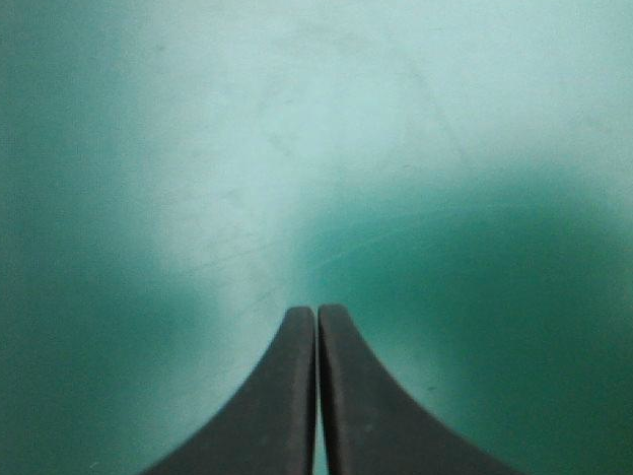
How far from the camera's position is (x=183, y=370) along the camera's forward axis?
9.28 inches

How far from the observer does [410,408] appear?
77 mm

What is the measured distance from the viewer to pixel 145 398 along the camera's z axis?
230 mm

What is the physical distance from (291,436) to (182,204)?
0.187 metres

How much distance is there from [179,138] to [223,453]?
0.656ft

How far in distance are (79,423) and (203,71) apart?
171 millimetres

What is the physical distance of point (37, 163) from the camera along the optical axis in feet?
0.728

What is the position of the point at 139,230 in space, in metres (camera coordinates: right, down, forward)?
(-0.082, -0.003, 0.234)

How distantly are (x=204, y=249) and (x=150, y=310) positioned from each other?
0.120ft

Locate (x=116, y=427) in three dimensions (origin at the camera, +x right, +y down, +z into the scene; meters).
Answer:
(-0.087, 0.083, 0.225)

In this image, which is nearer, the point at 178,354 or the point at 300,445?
the point at 300,445

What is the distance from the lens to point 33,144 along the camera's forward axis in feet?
0.728

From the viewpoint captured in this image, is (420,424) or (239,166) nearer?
(420,424)

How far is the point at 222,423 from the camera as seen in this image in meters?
0.073

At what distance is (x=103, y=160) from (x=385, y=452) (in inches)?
8.17

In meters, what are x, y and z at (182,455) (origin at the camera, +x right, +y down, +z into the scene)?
(-0.017, 0.027, 0.065)

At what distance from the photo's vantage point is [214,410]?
9.41 inches

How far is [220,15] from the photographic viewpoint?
25.2 centimetres

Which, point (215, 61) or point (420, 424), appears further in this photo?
point (215, 61)

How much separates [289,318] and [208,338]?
14.5 cm

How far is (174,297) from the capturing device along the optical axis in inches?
9.33
